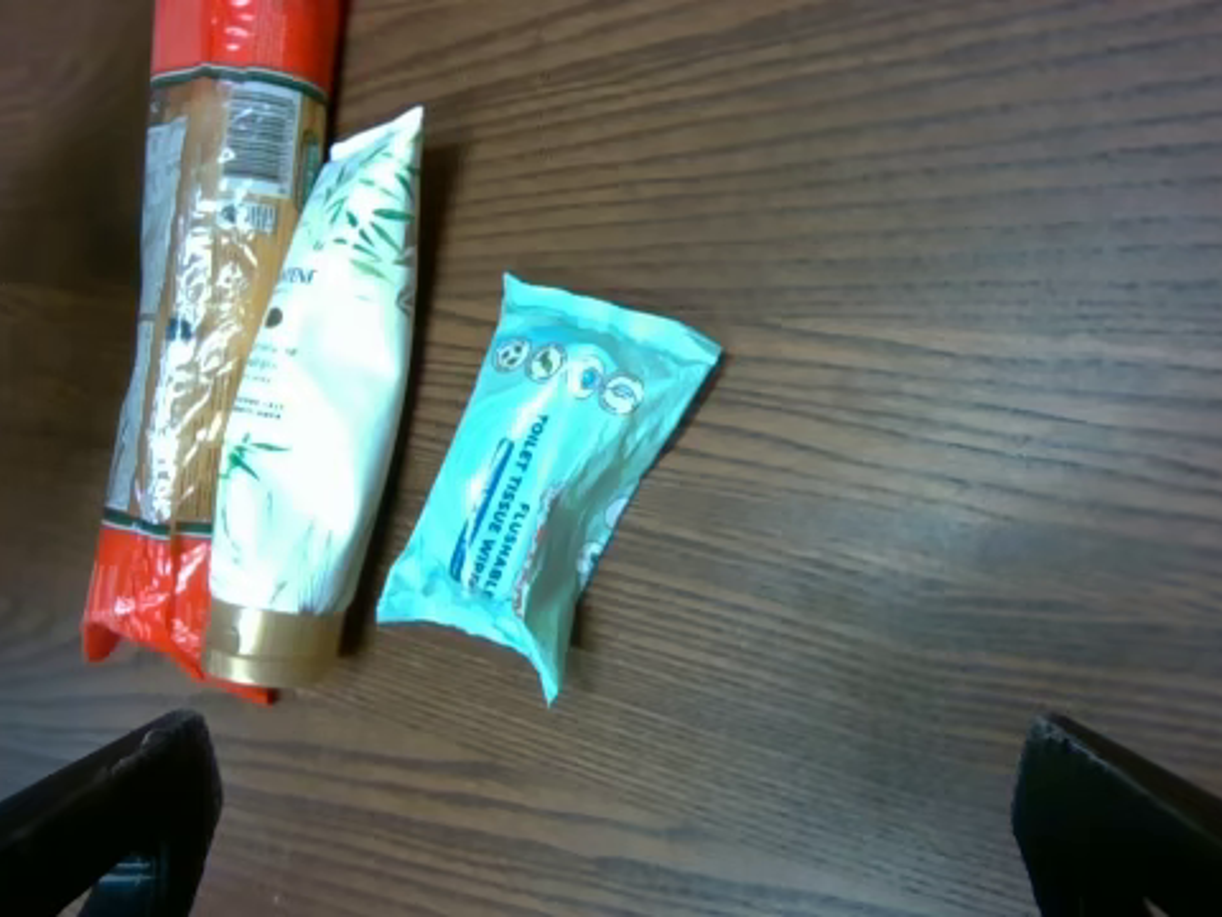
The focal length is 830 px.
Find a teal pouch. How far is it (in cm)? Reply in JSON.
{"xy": [599, 368], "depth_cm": 26.1}
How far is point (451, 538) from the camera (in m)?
0.27
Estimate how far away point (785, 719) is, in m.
0.25
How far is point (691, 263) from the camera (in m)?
0.28
